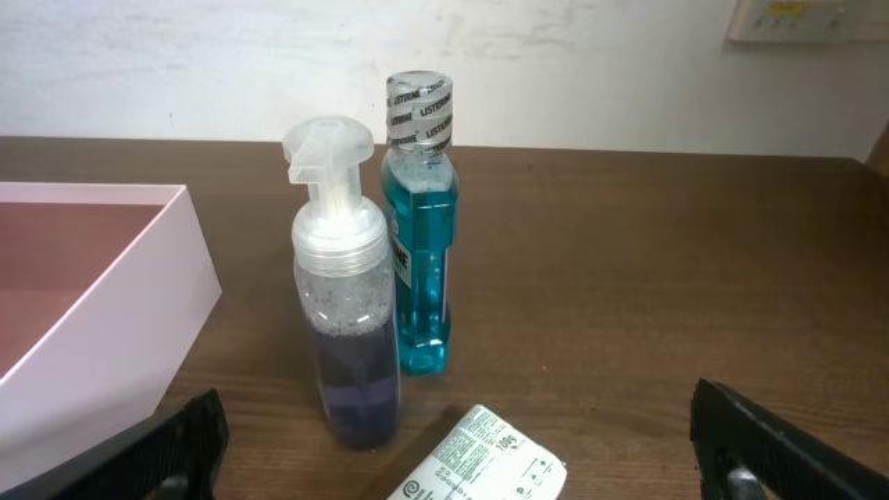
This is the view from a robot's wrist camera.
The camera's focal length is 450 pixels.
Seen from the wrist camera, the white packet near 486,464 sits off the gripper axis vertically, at 10.5 centimeters down.
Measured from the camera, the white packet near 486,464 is 20.7 centimeters away.
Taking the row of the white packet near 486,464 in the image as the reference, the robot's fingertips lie above it.
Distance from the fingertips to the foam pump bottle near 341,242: 10.3 centimeters.
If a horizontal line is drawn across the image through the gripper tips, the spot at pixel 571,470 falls below it.
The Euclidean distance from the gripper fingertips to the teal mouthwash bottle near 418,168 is 14.0 centimeters.
